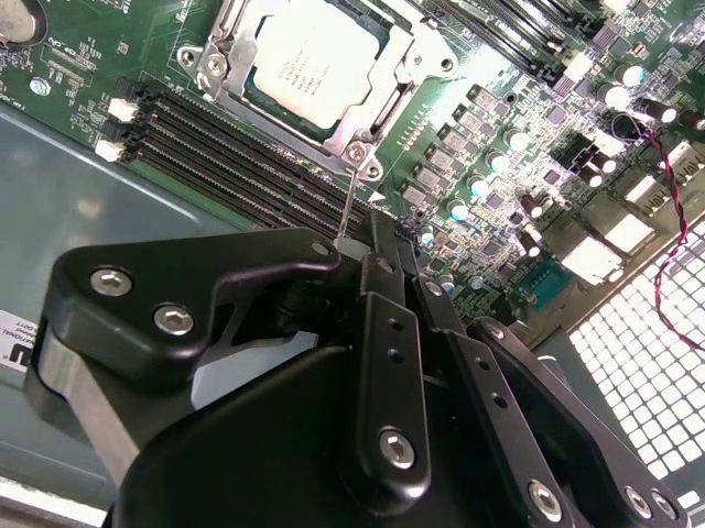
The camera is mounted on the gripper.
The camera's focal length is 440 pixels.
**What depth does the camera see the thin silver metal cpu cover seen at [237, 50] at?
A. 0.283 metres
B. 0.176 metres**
B

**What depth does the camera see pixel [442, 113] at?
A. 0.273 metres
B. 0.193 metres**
B

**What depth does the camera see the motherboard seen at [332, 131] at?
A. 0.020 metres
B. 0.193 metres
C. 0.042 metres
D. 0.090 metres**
B

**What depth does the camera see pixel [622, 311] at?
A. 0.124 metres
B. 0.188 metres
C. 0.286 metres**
B

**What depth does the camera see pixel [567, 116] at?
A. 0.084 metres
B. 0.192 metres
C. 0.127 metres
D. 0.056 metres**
B

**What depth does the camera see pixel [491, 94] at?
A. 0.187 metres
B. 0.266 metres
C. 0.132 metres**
A

